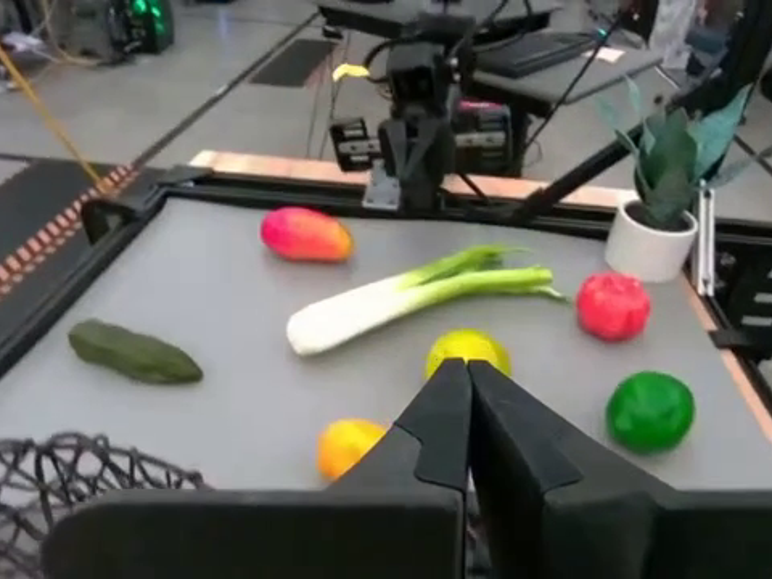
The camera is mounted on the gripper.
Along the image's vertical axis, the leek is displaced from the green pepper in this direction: up.
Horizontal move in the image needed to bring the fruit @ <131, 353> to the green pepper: right.
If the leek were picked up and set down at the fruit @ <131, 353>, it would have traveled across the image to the left.
